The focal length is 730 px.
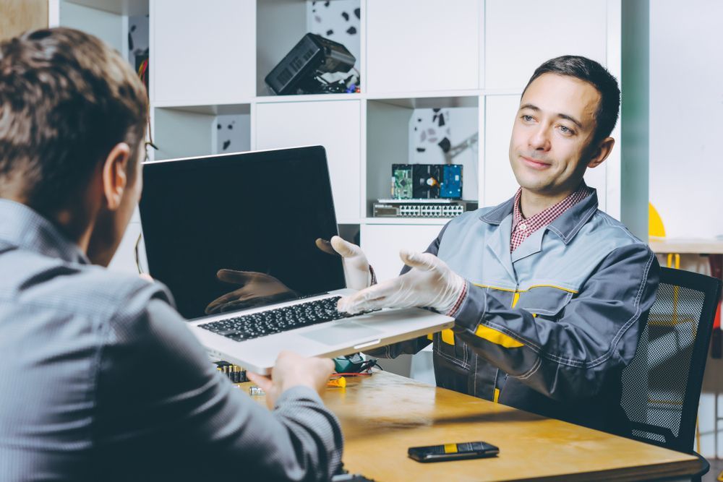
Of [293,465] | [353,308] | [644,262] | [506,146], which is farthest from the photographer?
[506,146]

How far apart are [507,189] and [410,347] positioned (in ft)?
2.85

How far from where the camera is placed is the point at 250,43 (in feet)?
8.68

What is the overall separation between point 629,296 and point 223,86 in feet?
5.69

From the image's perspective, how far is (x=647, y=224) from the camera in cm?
257

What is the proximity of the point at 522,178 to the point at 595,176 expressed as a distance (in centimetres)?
68

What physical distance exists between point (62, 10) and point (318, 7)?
982 mm

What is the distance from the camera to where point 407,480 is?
1.01 meters

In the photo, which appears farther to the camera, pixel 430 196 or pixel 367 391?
pixel 430 196

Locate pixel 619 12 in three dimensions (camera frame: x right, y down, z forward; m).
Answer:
(0.80, -0.71, 2.28)

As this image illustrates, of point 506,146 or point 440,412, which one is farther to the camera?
point 506,146

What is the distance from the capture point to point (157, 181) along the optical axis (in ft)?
4.44

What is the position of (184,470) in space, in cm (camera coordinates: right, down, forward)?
(-16, 21, 66)

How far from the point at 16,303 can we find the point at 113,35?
271 centimetres

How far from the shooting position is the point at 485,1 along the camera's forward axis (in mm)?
2387

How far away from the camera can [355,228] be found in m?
2.67

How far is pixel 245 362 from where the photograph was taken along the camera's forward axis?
1.08 m

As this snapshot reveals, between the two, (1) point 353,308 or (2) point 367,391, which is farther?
(2) point 367,391

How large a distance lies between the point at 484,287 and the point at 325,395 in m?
0.45

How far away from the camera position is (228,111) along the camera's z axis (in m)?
2.90

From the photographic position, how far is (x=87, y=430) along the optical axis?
0.59 meters

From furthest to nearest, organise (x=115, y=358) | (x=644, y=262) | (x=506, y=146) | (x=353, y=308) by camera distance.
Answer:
(x=506, y=146)
(x=644, y=262)
(x=353, y=308)
(x=115, y=358)

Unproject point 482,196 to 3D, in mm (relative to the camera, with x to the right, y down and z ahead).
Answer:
(399, -145, 2416)
